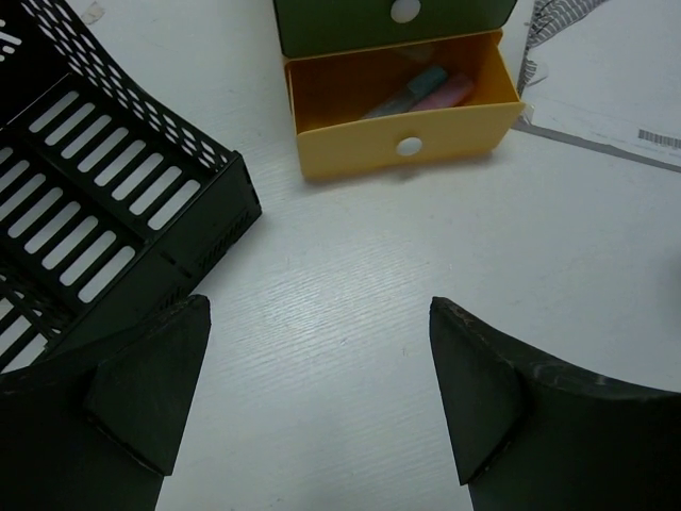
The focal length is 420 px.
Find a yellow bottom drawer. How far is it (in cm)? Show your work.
Location: (334, 89)
Edges: (295, 121), (515, 90)
Apparent span = sqrt((515 - 295)^2 + (121 - 90)^2) = 222 px
Actual span ≈ 19.6 cm
Distance from the camera = focal length * actual span / apparent span = 420 * 19.6 / 222 = 37.1 cm
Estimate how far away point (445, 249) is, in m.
0.362
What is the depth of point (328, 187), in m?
0.382
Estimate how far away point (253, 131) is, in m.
0.402
